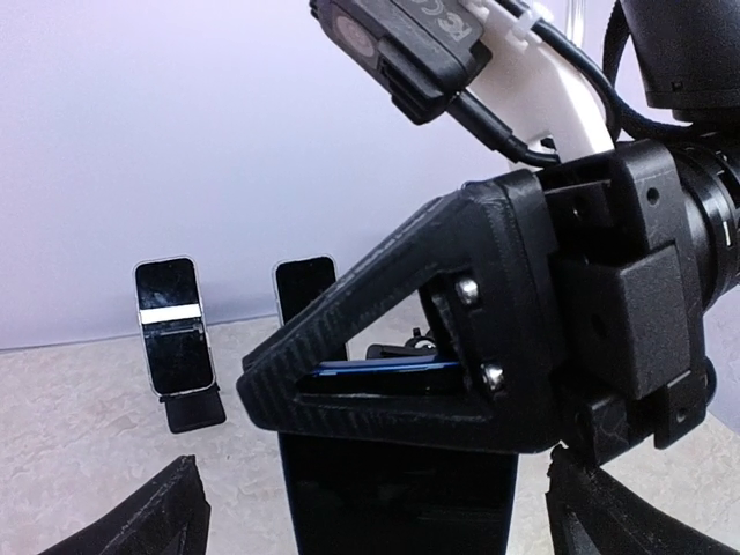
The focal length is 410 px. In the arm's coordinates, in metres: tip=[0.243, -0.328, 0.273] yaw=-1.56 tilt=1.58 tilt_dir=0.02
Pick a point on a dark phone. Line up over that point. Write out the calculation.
Dark phone: at (168, 295)
Spot straight below the gripper: (366, 541)
Gap right in the picture ~ -0.215 m
Gap up in the picture ~ 0.301 m
Picture right, in the arm's axes = (cos(yaw), sin(yaw)) = (cos(-1.56), sin(-1.56)) = (0.011, -1.000)
Picture up, in the arm's axes = (-sin(yaw), cos(yaw)) = (1.000, 0.011)
Move = gap right * picture right + gap up * picture up = -0.215 * (0.011, -1.000) + 0.301 * (1.000, 0.011) = (0.299, 0.218) m
New position = tip + move = (0.243, -0.328) + (0.299, 0.218) = (0.542, -0.110) m
Distance to move = sqrt(0.299**2 + 0.218**2) = 0.370 m
Lined up already (within 0.02 m)? 0.370 >= 0.02, so no
